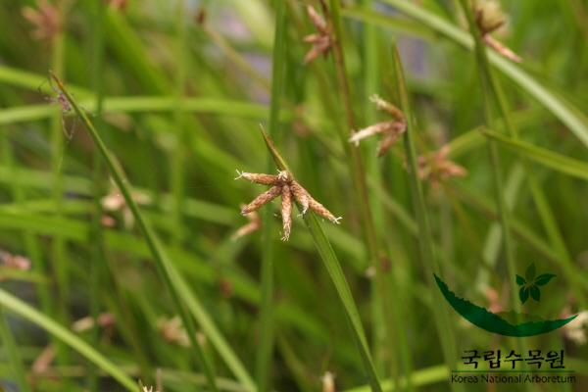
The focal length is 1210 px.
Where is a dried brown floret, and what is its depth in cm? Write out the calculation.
Pixel: (287, 196)
Edge pixels: (237, 177), (338, 220)
Apparent span = √((338 − 237)² + (220 − 177)²) = 110 px
True span ≈ 2.3 cm
Distance = focal length × true span / apparent span = 1210 × 2.3 / 110 = 25.3 cm
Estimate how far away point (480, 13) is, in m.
0.32
